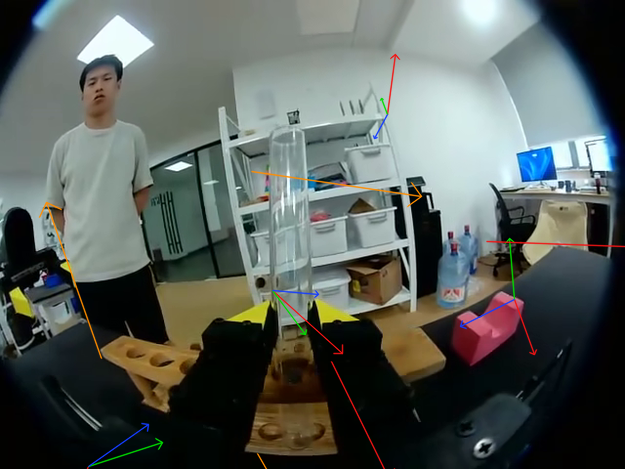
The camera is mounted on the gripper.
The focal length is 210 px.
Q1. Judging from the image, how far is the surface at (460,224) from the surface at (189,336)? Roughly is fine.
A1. 2.9 m

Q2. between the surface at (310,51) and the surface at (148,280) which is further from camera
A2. The surface at (310,51)

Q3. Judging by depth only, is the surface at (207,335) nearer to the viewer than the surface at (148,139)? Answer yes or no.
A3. Yes

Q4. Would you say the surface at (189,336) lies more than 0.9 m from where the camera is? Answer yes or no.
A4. Yes

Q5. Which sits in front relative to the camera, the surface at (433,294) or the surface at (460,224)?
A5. The surface at (433,294)

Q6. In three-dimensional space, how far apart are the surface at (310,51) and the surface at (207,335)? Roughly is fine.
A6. 2.4 m

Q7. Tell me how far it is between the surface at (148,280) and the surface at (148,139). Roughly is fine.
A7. 3.6 m

